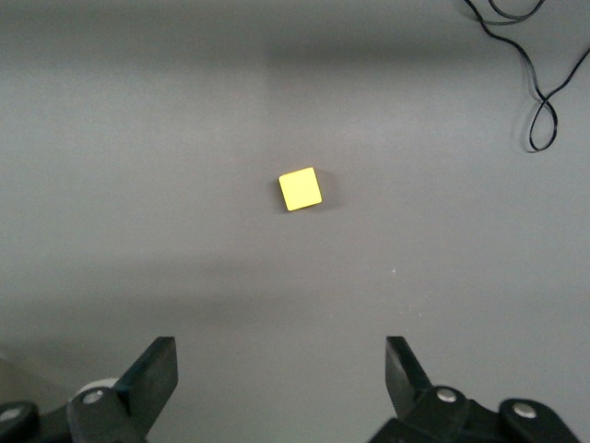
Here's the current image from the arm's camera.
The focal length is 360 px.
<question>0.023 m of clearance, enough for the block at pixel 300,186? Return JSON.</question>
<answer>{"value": false}</answer>
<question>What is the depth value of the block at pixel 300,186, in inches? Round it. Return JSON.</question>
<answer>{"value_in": 20}</answer>
